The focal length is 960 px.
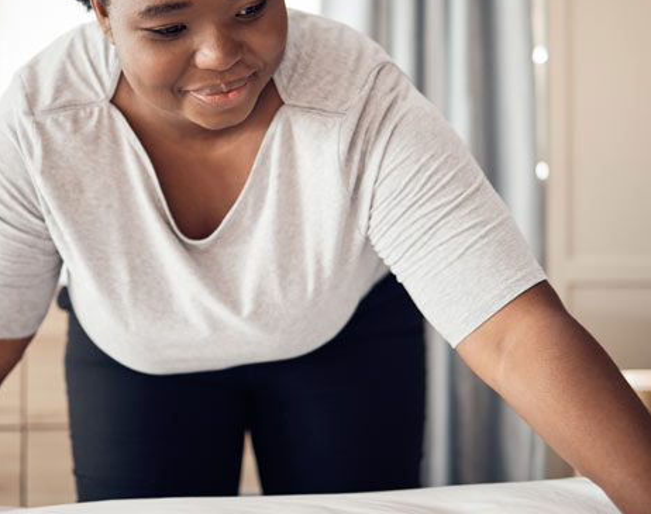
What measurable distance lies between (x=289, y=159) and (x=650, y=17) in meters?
2.21

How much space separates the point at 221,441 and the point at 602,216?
1.98m

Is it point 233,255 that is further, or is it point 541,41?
point 541,41

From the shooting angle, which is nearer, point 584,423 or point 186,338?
point 584,423

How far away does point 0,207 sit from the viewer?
1.02m

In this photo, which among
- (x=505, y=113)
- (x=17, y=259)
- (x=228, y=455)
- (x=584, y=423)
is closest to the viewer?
(x=584, y=423)

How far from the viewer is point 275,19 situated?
924mm

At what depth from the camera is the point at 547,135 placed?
9.55ft

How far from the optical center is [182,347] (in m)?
1.10

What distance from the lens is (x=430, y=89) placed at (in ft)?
9.24

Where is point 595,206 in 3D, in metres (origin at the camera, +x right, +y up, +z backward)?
(0.81, 0.15, -2.91)

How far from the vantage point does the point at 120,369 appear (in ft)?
3.90

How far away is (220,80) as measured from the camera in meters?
0.93

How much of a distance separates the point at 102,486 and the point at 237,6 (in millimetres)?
636

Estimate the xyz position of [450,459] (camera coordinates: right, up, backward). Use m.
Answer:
(0.36, -0.58, -2.78)

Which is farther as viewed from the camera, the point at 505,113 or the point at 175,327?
the point at 505,113

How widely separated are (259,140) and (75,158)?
20 cm

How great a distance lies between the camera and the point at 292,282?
3.51 ft

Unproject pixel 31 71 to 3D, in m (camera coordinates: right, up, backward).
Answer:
(-0.33, 0.21, -1.06)

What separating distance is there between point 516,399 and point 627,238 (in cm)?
217

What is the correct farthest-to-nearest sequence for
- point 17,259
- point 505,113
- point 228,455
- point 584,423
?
point 505,113, point 228,455, point 17,259, point 584,423

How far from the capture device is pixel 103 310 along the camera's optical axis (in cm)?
108

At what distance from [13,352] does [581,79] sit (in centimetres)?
223
